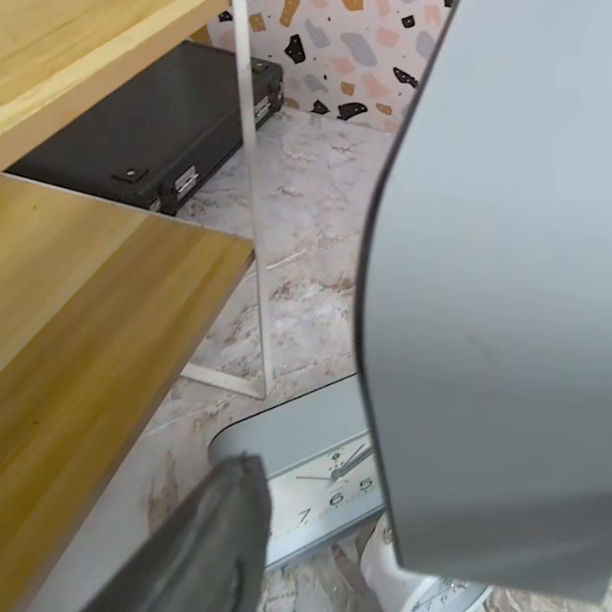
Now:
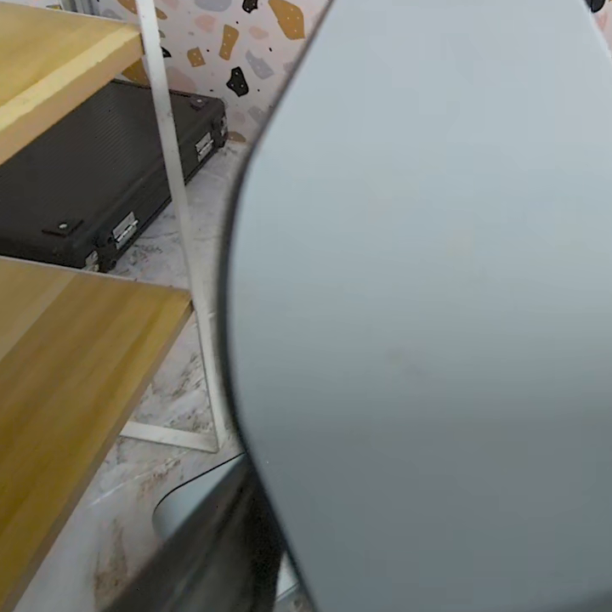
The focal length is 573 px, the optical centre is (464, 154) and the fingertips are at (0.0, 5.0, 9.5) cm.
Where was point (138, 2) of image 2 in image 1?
out of view
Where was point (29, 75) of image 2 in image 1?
[131, 15]
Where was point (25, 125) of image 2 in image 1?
[128, 61]
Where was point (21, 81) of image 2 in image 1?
[124, 20]
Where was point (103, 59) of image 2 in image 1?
[196, 7]
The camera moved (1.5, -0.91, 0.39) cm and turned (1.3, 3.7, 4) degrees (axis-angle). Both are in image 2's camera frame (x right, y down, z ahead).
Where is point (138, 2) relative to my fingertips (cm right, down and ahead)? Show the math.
Same point in image 1: out of view, so can't triangulate
Estimated depth ≈ 26.9 cm
Right of the camera ≈ -15.3 cm
Down from the camera ≈ -6.8 cm
Offset = (right, down, depth) − fingertips = (-15.3, -6.8, 26.9) − (0.0, 5.0, 9.5) = (-15.3, -11.8, 17.4) cm
Would the fingertips close on that exact spot? no
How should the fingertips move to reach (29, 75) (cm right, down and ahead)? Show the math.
Same point in image 1: (131, 15)
Lens distortion: small
With the camera's turn undone = (131, 15) rotated by (-1.3, -3.7, -4) degrees = (72, 49)
Shift in x = 72 − 29 = 43 px
Pixels from centre = 72 − 464 = -392 px
Depth = (focal length × move right − pixels from centre × move ahead) / shift = (573 × 1.5 − (-392) × 0.39) / 43 = (859.5 − (-152.88)) / 43 = 1012.38 / 43 = 23.5 cm
Right of the camera ≈ -17.9 cm
Down from the camera ≈ -3.1 cm
Offset = (right, down, depth) − fingertips = (-17.9, -3.1, 23.5) − (0.0, 5.0, 9.5) = (-17.9, -8.1, 14.0) cm
Would the fingertips close on that exact spot? no
